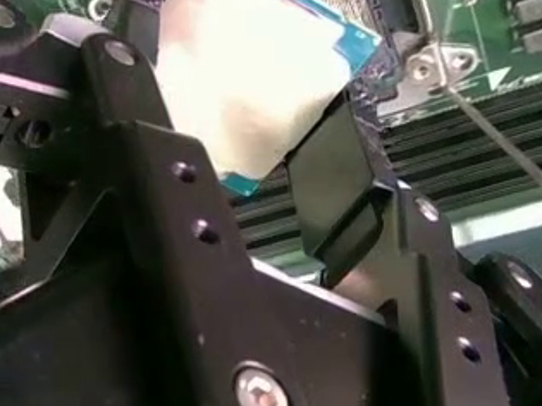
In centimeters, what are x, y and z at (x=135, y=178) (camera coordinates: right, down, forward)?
(-1.6, -0.3, 8.1)

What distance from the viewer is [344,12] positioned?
0.195 meters

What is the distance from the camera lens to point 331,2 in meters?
0.194

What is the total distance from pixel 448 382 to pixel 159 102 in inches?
2.10

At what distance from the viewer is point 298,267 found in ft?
0.867

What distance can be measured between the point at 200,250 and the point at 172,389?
16 mm

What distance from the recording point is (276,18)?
5.34 inches

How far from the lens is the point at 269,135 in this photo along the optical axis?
0.154 meters

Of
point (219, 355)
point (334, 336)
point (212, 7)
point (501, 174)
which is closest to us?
point (219, 355)

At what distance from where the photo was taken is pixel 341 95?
150 mm

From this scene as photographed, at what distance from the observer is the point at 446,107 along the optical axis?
22.1 cm

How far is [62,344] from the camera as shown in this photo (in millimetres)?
65

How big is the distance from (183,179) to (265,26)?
2.39 inches

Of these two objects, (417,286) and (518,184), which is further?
(518,184)

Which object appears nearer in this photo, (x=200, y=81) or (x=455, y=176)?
(x=200, y=81)

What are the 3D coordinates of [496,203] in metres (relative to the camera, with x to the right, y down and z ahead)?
(0.076, 0.000, 0.245)

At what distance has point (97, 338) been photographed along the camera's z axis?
68 mm

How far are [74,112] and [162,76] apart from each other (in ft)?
0.141

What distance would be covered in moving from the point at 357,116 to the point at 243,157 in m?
0.029

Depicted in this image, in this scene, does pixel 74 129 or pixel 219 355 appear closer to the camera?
pixel 219 355

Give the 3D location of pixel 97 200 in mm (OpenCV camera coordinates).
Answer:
(-23, 0, 88)

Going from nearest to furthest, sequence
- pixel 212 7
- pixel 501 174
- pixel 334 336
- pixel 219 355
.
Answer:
1. pixel 219 355
2. pixel 334 336
3. pixel 212 7
4. pixel 501 174
